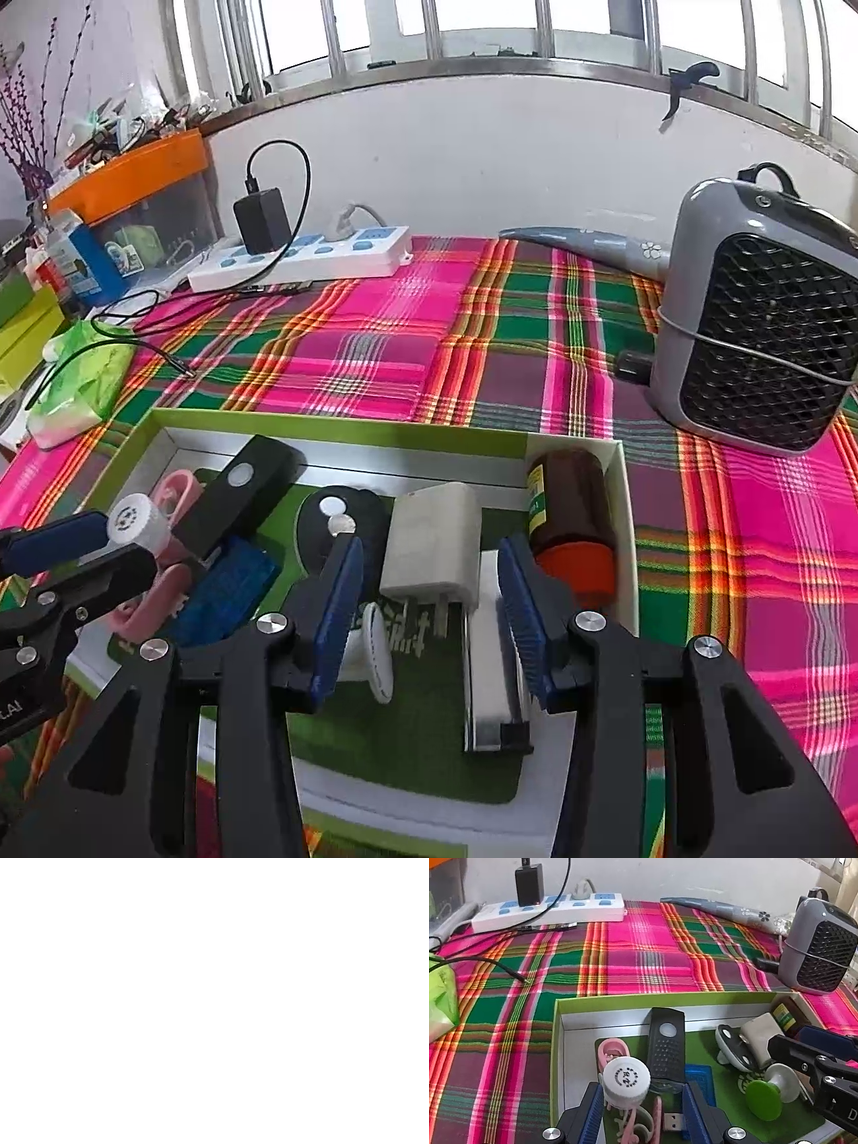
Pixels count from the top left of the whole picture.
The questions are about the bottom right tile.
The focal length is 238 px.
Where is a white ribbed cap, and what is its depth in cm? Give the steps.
Location: (626, 1079)
Edge pixels: (612, 1106), (636, 1059)
Span in the image = sqrt((636 - 612)**2 + (1106 - 1059)**2) = 53 px
Actual span ~ 3.0 cm
Distance from the camera = focal length * actual span / span in the image = 238 * 3.0 / 53 = 13.5 cm
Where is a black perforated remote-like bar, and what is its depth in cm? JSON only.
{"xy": [666, 1042], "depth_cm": 16.5}
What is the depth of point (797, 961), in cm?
24.1
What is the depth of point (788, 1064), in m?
0.135
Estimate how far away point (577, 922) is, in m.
0.329
